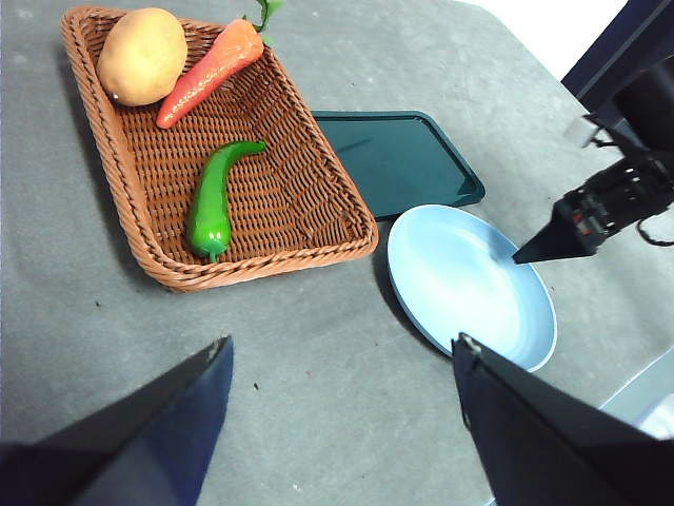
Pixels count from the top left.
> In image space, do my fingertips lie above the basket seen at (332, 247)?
no
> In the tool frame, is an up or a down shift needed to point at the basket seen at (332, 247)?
down
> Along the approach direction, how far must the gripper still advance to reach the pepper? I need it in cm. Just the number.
25.6
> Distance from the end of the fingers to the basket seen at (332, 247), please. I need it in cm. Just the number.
24.1
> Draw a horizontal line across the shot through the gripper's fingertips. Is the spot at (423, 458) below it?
yes
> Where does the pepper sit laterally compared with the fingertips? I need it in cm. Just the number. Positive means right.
-10.3
